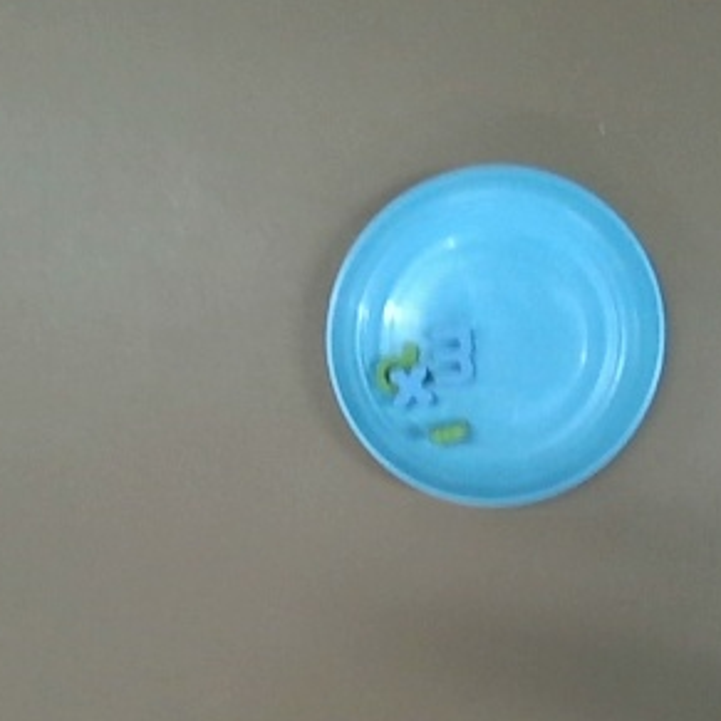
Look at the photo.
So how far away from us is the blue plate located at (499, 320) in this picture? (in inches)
around 23.3 in
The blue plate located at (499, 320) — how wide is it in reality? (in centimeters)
around 20.1 cm
